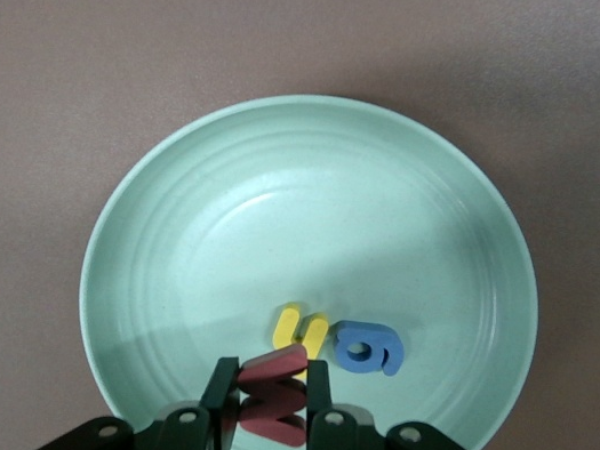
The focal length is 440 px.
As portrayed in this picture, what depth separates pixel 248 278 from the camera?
0.697 feet

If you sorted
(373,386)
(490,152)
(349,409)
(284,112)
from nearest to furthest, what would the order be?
(349,409)
(284,112)
(490,152)
(373,386)

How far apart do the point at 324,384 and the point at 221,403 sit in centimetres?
3.3

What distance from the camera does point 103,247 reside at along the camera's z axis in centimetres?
19.3

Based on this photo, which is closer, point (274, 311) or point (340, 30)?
point (340, 30)

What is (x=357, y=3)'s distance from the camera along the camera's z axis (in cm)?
18.9

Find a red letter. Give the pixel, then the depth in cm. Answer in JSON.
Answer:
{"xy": [272, 398], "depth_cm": 14.8}

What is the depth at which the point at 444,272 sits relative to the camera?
0.675 ft

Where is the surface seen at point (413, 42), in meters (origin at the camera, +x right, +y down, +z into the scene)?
(0.049, -0.078, 0.191)

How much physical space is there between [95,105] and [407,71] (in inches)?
5.57

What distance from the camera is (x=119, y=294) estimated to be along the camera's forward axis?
0.685 ft

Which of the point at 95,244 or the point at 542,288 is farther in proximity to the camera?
the point at 542,288

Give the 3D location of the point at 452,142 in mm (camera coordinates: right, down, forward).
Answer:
(68, -37, 199)

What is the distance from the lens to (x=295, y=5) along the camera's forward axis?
190 mm

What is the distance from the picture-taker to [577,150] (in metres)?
0.20

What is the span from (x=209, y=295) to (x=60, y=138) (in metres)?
0.10

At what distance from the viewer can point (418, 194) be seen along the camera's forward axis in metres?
0.20

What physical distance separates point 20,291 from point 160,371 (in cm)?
8.3
